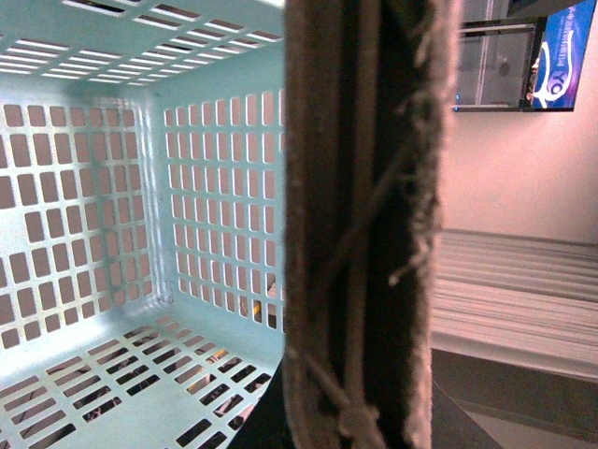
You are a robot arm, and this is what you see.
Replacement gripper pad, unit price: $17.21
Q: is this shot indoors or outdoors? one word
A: Indoors
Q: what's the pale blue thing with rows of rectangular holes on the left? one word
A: Basket
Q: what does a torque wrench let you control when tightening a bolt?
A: How much torque is applied
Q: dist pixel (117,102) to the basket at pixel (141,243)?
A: 12.6 centimetres.
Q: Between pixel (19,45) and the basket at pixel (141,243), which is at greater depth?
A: The basket at pixel (141,243).
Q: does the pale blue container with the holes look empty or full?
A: It looks empty
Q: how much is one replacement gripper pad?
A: One replacement gripper pad costs $17.21.
